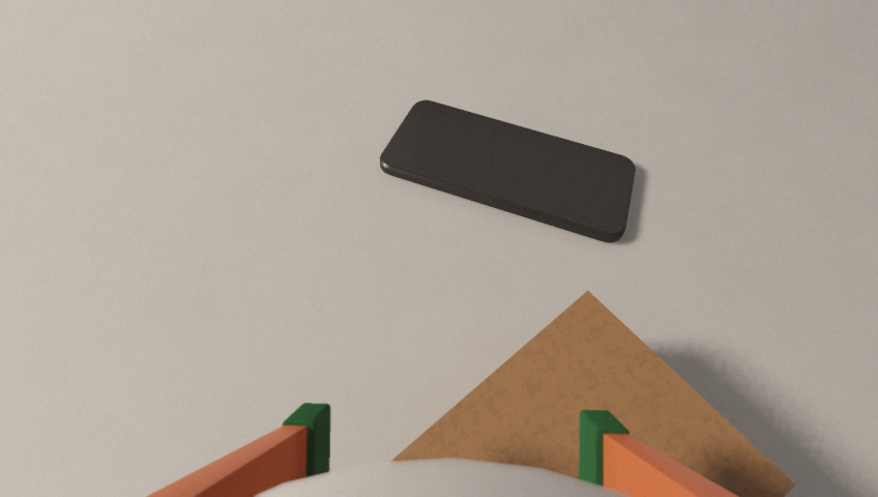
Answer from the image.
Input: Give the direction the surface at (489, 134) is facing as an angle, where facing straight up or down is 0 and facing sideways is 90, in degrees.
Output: 0°.
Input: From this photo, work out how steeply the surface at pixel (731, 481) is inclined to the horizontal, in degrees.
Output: 19°.
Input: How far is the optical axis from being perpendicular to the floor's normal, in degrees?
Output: 52°.
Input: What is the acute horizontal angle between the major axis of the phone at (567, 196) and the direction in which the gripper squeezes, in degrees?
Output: 18°.
